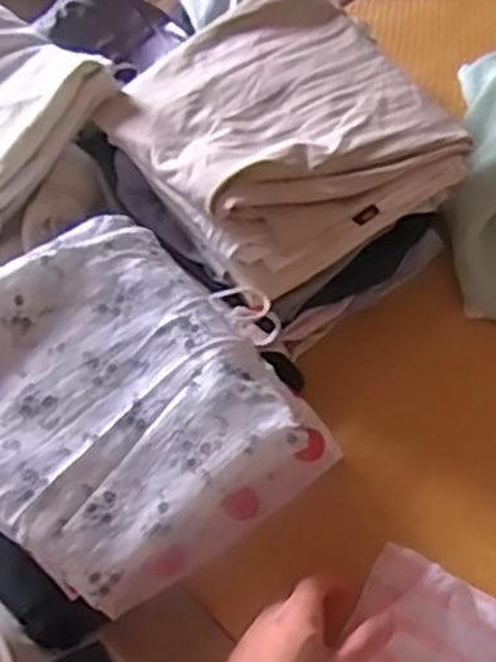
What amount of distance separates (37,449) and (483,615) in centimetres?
30.5

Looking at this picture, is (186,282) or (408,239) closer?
(186,282)

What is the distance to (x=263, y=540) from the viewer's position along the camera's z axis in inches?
23.16

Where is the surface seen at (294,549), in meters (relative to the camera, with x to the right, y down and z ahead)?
(0.034, 0.158, 0.584)

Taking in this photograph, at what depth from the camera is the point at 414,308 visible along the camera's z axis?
0.702 metres

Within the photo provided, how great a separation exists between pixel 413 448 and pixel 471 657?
6.91 inches

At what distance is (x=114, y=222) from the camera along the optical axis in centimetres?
62.1

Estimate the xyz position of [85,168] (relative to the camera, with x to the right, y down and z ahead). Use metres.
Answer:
(-0.133, -0.134, 0.732)

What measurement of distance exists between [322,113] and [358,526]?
32.2cm

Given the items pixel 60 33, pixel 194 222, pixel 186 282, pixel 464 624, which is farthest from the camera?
pixel 60 33

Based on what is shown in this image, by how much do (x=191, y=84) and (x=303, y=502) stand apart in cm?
35.1

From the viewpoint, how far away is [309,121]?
0.664 meters

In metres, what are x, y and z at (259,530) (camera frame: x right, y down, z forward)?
(0.009, 0.145, 0.593)

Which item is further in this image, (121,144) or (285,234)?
(121,144)

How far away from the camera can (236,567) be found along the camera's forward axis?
0.580 meters

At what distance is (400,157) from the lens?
2.071ft

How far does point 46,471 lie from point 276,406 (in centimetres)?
14.9

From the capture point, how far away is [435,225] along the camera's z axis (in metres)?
0.747

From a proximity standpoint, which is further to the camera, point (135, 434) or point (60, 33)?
point (60, 33)

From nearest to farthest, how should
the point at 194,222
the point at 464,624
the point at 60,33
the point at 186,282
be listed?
the point at 464,624
the point at 186,282
the point at 194,222
the point at 60,33

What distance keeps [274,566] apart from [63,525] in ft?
0.496

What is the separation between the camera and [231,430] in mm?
521

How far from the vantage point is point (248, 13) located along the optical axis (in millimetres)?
741
